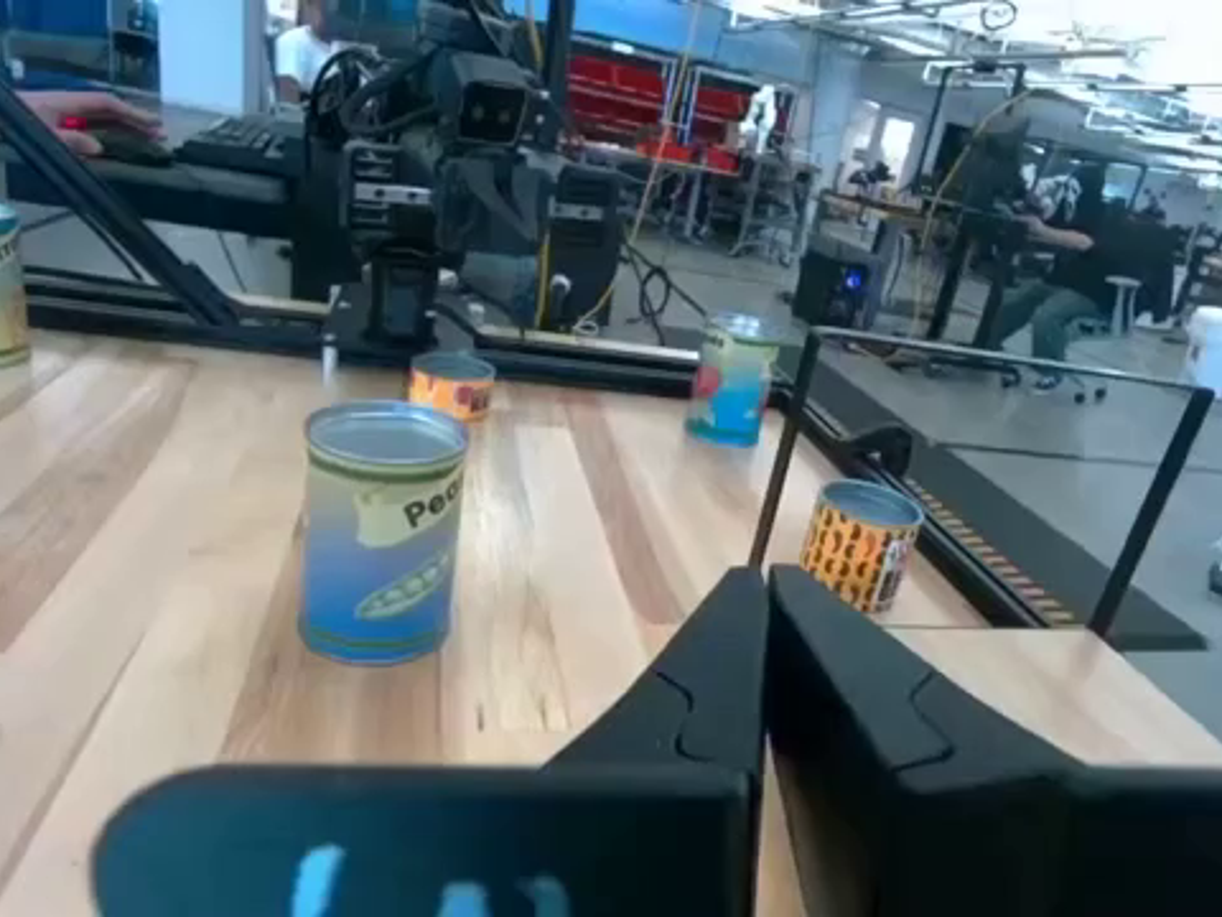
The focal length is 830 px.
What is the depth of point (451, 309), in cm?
76.4
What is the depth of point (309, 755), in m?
0.304
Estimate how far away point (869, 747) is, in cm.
6.6
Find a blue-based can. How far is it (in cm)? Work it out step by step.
Location: (385, 444)
Opposite edges: (380, 663), (387, 401)
Size in pixels = √((387 - 380)² + (663 - 401)²) = 262 px
Physical size ≈ 11.4 cm
Depth = focal length × physical size / size in pixels = 830 × 11.4 / 262 = 36.1 cm
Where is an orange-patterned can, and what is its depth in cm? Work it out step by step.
Location: (866, 518)
Opposite edges: (810, 527), (904, 560)
Size in pixels = √((904 - 810)² + (560 - 527)²) = 100 px
Physical size ≈ 5.7 cm
Depth = focal length × physical size / size in pixels = 830 × 5.7 / 100 = 47.3 cm
